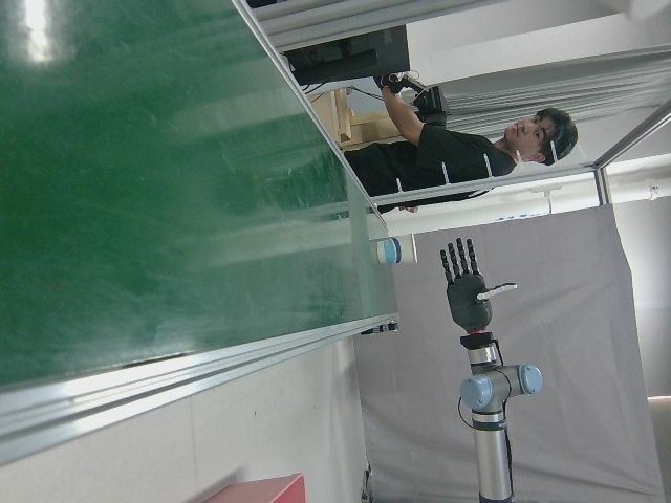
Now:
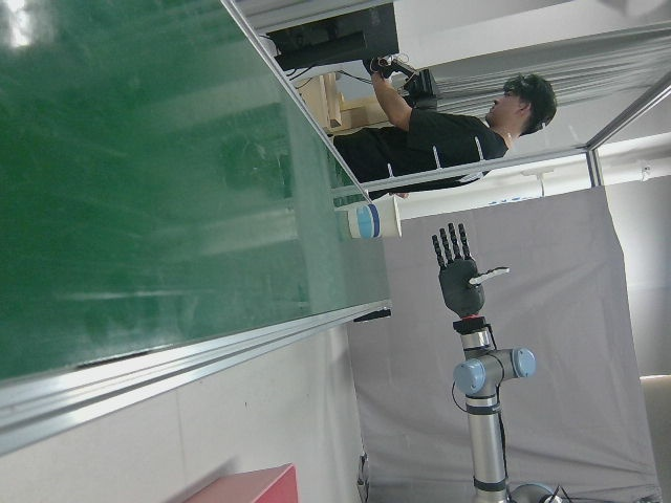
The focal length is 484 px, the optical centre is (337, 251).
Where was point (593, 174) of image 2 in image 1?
[602, 192]
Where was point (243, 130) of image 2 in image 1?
[266, 147]
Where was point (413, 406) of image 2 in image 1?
[419, 420]
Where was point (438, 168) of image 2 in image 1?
[447, 183]
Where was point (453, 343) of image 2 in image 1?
[459, 358]
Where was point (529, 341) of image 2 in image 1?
[536, 357]
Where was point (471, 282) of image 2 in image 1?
[478, 297]
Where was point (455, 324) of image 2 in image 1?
[462, 339]
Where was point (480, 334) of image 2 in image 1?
[487, 350]
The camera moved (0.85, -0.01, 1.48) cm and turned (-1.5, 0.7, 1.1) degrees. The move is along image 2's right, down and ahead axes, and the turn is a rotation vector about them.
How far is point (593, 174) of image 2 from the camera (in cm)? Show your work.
Same point in image 1: (602, 192)
Lens distortion: small
With the camera's turn undone = (602, 192) rotated by (1.5, -0.7, -1.1) degrees = (594, 175)
Disparity in x = 594 − 593 = 1 px, too small to triangulate
Depth ≈ 156.9 cm
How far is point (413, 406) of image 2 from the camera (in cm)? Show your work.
Same point in image 1: (419, 420)
Lens distortion: small
With the camera's turn undone = (419, 420) rotated by (1.5, -0.7, -1.1) degrees = (415, 404)
Disparity in x = 415 − 413 = 2 px, too small to triangulate
Depth ≈ 164.5 cm
